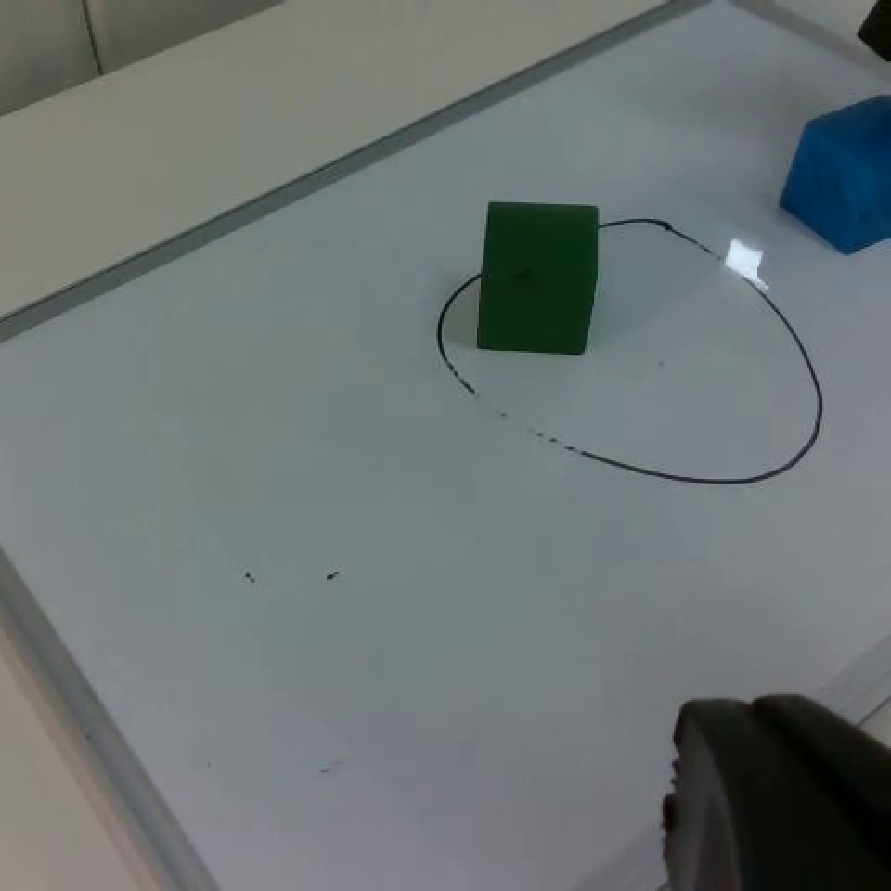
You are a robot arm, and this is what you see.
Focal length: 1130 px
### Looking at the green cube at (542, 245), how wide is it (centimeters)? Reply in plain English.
To fit around the green cube at (542, 245), the fingers should spread 4.9 centimetres.

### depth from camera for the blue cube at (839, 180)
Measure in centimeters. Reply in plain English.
Relative to the camera, the blue cube at (839, 180) sits at a depth of 56.2 centimetres.

